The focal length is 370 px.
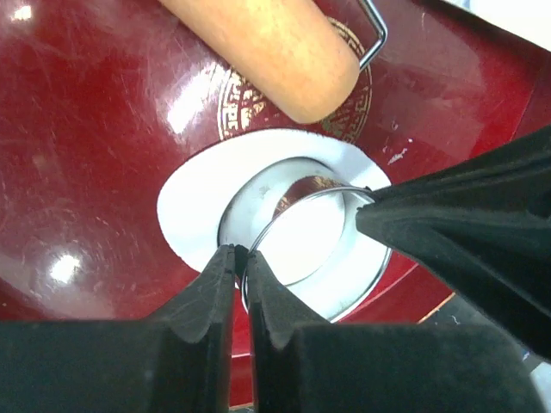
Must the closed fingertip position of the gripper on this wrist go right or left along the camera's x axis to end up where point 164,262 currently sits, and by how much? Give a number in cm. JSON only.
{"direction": "left", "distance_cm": 3.5}

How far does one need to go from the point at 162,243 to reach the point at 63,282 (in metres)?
0.043

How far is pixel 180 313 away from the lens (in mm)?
79

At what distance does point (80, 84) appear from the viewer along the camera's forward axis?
0.383 ft

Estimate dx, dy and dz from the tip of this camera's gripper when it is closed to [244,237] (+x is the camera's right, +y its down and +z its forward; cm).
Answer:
(0.2, -0.6, 0.6)

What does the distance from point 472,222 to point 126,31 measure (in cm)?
12.2

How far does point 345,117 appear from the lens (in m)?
0.165

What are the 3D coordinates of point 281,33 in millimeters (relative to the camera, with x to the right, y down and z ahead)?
(2, -51, 111)

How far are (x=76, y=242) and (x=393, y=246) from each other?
124 mm

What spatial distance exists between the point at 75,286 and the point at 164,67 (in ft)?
0.312

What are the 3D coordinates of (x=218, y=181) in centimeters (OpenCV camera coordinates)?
(-2.4, -1.0, 15.3)

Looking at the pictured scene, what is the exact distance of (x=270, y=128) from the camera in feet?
0.503

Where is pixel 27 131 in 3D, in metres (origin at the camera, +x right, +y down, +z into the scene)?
(-0.081, -0.025, 0.115)

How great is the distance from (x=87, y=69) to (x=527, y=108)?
0.712 feet

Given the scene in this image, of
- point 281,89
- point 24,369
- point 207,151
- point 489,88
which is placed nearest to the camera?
point 24,369

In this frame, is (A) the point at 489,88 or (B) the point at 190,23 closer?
(B) the point at 190,23

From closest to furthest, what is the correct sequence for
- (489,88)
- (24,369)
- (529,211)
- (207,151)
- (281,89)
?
(24,369) → (529,211) → (281,89) → (207,151) → (489,88)

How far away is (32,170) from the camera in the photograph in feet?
0.397

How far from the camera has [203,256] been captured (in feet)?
0.547

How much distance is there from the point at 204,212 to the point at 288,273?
0.166ft

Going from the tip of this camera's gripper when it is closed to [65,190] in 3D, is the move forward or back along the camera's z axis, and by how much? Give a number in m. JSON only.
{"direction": "back", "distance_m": 0.019}

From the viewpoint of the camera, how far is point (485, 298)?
4.84 inches

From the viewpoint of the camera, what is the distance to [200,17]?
0.347 ft

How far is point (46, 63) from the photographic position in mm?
109

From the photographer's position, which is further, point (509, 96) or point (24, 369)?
point (509, 96)

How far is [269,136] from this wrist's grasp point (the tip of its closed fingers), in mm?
49
